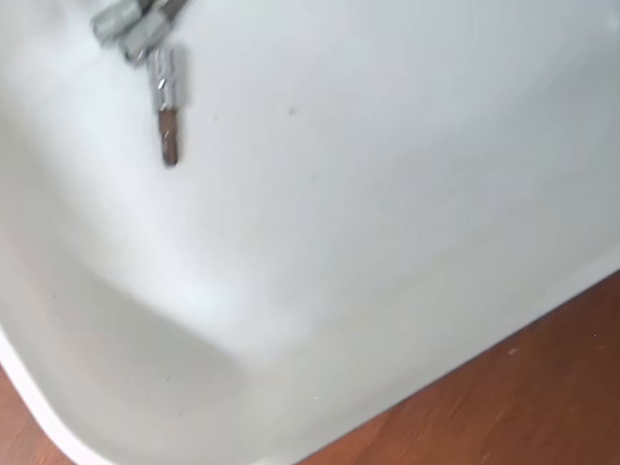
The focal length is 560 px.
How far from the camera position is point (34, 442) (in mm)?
193

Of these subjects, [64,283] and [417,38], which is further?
[417,38]

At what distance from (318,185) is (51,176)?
10.1cm

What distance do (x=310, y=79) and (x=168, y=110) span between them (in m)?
0.054

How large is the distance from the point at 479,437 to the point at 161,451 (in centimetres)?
13.6

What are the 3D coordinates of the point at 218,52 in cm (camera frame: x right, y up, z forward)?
(-3.5, 6.2, 22.2)

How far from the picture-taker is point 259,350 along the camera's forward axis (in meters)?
0.216

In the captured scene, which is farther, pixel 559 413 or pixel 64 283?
pixel 559 413

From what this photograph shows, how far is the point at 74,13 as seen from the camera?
0.668 feet

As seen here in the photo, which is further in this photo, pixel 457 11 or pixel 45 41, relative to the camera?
pixel 457 11

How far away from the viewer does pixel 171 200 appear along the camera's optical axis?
0.214 metres

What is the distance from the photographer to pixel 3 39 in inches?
7.35

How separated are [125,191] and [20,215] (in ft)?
0.135

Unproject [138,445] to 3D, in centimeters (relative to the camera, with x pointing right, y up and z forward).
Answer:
(-4.8, -5.7, 15.4)

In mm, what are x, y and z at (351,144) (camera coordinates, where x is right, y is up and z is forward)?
(12, 30, 235)

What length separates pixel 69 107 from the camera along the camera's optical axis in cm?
20.4

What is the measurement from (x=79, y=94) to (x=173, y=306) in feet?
0.273

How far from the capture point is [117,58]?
8.28 inches

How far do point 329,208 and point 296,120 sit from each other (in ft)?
0.108

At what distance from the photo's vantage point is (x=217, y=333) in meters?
0.213

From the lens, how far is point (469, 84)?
24.8cm
